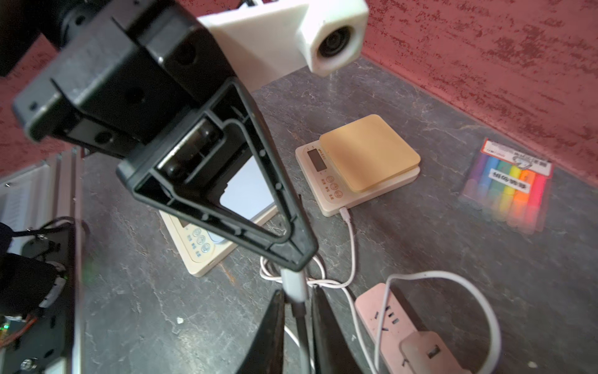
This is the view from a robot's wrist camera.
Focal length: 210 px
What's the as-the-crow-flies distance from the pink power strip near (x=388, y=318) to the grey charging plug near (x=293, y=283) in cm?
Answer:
19.8 cm
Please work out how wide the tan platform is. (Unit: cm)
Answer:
12.7 cm
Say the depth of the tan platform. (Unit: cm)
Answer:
34.7 cm
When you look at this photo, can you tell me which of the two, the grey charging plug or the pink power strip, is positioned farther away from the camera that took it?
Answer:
The pink power strip
